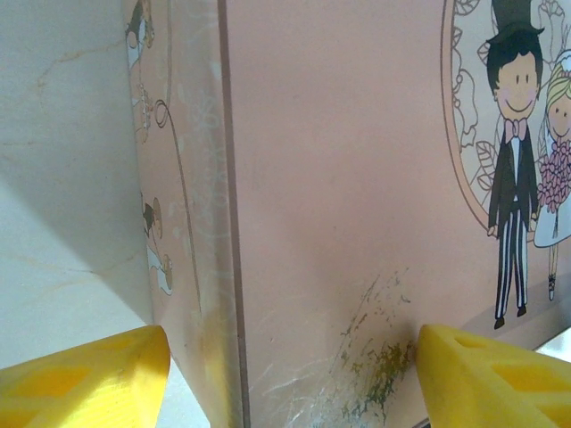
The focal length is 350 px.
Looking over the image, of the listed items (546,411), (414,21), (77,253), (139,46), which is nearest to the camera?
(546,411)

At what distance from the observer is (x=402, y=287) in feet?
0.279

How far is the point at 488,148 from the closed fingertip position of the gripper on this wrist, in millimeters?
76

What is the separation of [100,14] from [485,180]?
0.446ft

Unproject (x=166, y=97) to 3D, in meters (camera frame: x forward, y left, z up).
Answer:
(0.079, 0.027, 0.026)

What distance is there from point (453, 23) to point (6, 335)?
0.530 feet

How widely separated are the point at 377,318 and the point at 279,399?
0.094ft

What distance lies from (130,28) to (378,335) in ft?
0.375

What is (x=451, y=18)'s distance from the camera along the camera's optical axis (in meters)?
0.084

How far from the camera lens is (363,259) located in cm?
7.8

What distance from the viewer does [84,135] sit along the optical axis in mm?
121

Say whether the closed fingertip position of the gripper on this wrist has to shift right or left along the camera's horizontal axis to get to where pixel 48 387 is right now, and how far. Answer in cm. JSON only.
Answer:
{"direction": "left", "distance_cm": 4.9}

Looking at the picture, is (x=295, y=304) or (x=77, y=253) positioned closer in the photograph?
(x=295, y=304)

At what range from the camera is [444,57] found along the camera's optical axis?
84 millimetres

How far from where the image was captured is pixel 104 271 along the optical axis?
5.07 inches

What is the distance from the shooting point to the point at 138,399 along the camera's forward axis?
0.077 meters

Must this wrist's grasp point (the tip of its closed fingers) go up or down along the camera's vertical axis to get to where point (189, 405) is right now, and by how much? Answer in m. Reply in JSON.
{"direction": "down", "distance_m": 0.048}

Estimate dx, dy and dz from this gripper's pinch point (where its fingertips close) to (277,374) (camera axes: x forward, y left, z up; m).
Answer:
(-0.024, 0.003, 0.003)

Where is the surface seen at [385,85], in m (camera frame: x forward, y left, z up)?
(0.075, -0.021, 0.028)

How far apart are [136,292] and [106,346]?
60mm

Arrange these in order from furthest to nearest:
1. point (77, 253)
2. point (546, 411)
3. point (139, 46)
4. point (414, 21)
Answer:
point (77, 253)
point (139, 46)
point (414, 21)
point (546, 411)

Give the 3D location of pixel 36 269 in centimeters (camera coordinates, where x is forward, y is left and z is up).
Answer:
(11.7, 8.4, -1.9)

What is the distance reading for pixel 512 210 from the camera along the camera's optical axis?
107 millimetres

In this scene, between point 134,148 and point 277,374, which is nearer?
point 277,374

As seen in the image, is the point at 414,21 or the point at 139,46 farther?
the point at 139,46

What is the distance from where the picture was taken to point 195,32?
6.0 cm
